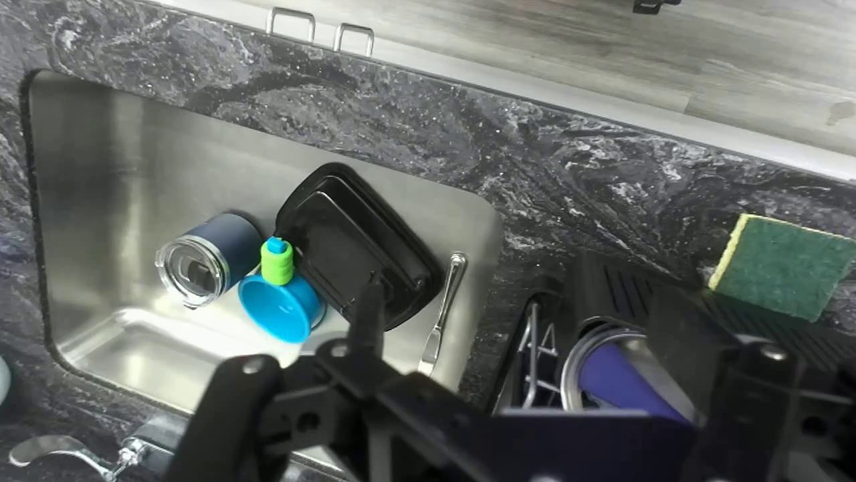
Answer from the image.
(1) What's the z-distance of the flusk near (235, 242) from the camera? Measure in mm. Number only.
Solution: 609
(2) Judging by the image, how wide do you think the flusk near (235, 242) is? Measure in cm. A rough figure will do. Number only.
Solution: 8
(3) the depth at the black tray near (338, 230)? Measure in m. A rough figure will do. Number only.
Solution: 0.57
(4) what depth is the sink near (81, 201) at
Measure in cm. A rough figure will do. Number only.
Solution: 64
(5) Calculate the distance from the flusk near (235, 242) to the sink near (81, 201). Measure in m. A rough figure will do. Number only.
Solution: 0.22
